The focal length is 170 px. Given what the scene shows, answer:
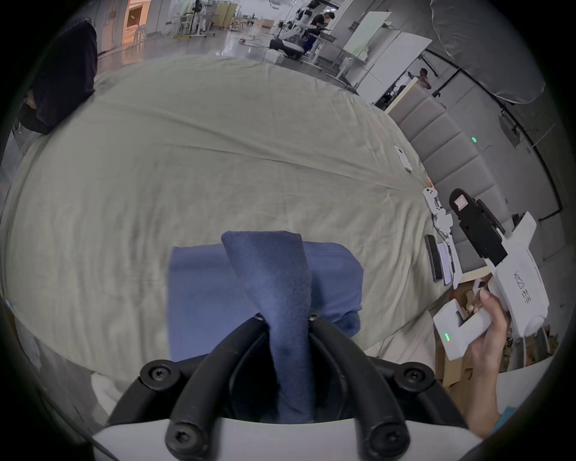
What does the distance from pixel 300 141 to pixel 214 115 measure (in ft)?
0.694

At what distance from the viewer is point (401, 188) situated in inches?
19.37

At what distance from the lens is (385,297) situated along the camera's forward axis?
0.299 m

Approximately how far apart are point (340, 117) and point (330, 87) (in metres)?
0.366

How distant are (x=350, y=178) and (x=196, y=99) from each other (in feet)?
1.458

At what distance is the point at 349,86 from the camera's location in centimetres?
249.7

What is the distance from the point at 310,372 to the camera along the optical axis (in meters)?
0.069

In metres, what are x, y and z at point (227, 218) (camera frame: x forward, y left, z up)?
(0.238, 0.088, 0.019)

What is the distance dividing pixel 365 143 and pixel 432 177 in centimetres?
50.3

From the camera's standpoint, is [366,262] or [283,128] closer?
[366,262]

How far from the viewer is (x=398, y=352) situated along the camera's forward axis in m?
0.286

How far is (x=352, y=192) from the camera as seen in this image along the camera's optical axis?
1.208 feet

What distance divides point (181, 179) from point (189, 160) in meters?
0.043

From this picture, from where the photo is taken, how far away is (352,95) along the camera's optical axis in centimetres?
75.1

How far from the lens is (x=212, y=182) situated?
24.8cm

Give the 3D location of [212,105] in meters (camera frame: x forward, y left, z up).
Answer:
(0.317, 0.184, 0.308)

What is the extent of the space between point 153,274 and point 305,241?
0.749 feet

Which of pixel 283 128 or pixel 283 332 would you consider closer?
pixel 283 332

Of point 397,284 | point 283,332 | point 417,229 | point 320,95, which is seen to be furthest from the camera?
point 320,95

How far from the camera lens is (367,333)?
26.1cm

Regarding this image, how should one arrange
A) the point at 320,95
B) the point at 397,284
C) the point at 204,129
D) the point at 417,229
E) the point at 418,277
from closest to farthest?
1. the point at 204,129
2. the point at 397,284
3. the point at 418,277
4. the point at 417,229
5. the point at 320,95

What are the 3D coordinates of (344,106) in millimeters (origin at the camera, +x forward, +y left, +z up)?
(595, -245, 549)

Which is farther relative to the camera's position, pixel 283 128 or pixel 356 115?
pixel 356 115
